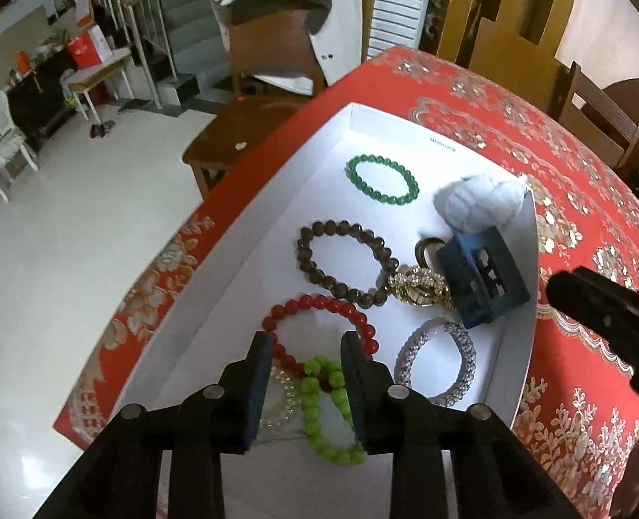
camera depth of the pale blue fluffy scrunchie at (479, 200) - 19.3 centimetres
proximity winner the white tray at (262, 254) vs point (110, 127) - The white tray at (262, 254)
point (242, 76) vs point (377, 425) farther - Point (242, 76)
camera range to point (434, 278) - 17.6 centimetres
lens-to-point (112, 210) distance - 114.5 centimetres
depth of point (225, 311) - 17.5 centimetres
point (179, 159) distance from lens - 132.1 centimetres
